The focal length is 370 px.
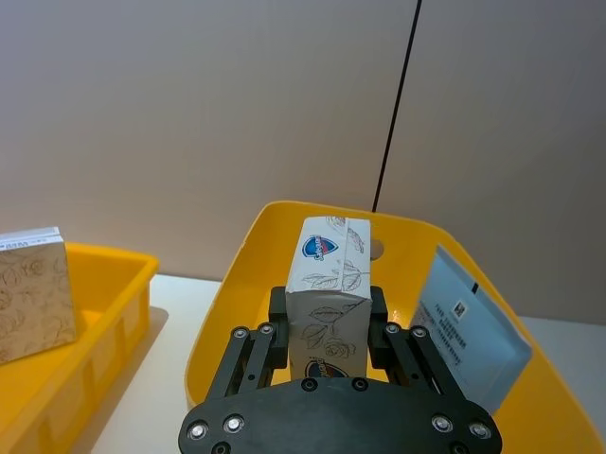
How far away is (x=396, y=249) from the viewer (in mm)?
431

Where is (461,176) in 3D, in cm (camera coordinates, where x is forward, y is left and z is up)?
(41.8, -17.7, 5.7)

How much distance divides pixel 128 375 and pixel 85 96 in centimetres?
28.0

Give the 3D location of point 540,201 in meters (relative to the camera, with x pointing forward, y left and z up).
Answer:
(0.430, -0.274, 0.029)

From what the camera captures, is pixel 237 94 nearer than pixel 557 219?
Yes

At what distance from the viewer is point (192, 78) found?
375mm

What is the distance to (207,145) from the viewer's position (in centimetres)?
40.3

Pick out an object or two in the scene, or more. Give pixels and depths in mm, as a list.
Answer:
- tall yellow bin (235,288): 283 mm
- white carton (329,276): 156 mm
- flat pale-blue packet (469,326): 159 mm

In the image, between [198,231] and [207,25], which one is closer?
[207,25]

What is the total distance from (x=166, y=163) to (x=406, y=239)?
0.28 m

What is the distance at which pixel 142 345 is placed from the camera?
34.7 centimetres

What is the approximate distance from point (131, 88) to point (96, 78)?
0.04 metres

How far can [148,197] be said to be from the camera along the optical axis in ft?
1.40

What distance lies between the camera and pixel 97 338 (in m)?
0.25

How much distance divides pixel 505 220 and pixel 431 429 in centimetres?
39.5

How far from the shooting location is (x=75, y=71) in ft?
1.22

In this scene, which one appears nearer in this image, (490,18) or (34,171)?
(490,18)

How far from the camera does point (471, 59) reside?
0.37 metres
